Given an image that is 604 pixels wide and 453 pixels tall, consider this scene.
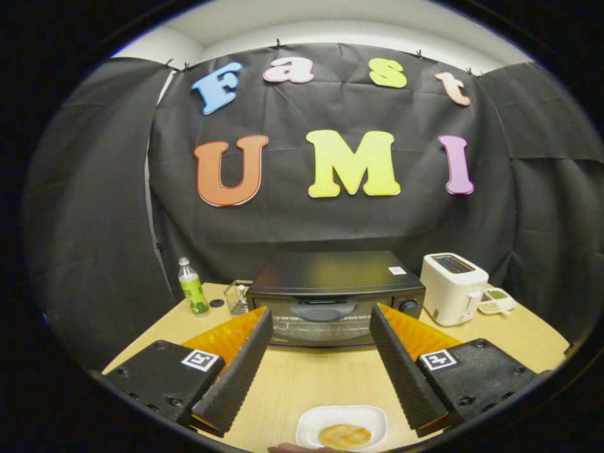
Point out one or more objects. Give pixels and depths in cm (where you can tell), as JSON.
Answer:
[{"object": "table", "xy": [293, 383], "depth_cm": 27.8}, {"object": "food", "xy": [345, 435]}, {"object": "toaster oven", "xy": [335, 299], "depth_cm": 31.9}, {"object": "white plate", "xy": [311, 419]}]

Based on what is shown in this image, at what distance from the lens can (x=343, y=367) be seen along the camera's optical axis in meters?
0.318

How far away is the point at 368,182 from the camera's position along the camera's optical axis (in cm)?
71.1

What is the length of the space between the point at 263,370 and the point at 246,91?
112.6 cm

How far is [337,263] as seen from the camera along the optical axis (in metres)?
0.447

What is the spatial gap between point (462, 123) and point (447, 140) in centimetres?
18.9

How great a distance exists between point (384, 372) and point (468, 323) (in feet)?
0.954

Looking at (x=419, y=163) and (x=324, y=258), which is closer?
(x=324, y=258)

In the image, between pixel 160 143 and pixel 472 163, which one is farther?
pixel 160 143

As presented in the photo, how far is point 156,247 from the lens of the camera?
2.524 feet

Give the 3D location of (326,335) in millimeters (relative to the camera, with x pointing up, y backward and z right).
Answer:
(-246, -353, 43)

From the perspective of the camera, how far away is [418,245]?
0.696 m

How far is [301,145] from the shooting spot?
73.1cm

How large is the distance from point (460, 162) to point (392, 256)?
63.1 centimetres

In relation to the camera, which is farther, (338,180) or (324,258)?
(338,180)

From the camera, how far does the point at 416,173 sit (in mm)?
689

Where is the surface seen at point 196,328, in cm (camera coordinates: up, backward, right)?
(-32.0, -45.4, -30.6)

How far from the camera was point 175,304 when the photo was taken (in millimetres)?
792
